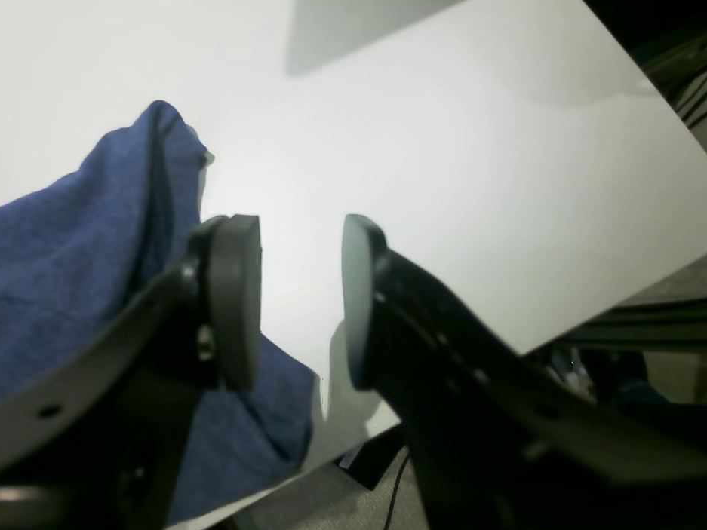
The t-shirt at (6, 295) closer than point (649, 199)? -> yes
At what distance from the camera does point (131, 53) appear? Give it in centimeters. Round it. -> 24
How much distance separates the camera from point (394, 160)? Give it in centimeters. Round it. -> 23
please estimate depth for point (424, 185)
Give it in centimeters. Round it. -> 23
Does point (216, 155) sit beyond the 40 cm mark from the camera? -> no
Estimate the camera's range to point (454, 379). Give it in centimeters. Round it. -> 7
